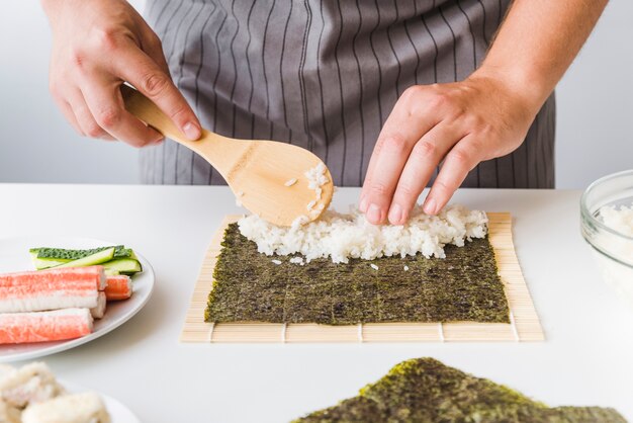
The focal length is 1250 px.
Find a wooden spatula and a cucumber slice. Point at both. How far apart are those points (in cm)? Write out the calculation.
Wooden spatula: pixel (249, 166), depth ≈ 91.6 cm
Cucumber slice: pixel (77, 253), depth ≈ 85.5 cm
Offset across the image ≈ 13.0 cm
Depth offset = 91.6 − 85.5 = 6.1 cm
Straight-line distance = √(offset across the image² + depth offset²) = √(13.0² + 6.1²) = 14.4 cm
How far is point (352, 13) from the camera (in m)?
1.009
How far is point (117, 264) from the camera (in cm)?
83.1
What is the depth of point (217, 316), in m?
0.808
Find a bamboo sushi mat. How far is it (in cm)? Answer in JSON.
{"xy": [377, 331], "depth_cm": 79.2}
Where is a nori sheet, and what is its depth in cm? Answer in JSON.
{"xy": [356, 287], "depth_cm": 83.8}
